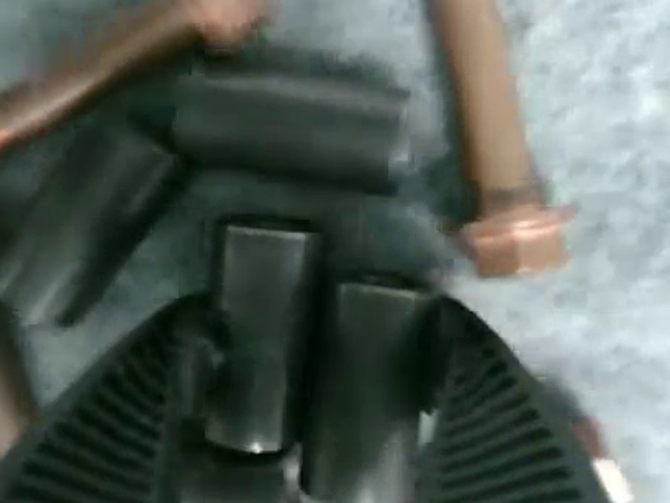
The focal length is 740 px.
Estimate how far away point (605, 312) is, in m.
0.126
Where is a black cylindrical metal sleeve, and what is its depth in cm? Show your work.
Location: (366, 394)
Edge pixels: (311, 393), (420, 403)
Size in pixels = √((420 − 311)² + (403 − 393)²) = 109 px
True size ≈ 1.8 cm
Distance from the camera = focal length × true size / size in pixels = 740 × 1.8 / 109 = 12.2 cm
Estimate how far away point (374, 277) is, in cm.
12.0
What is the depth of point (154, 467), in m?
0.091
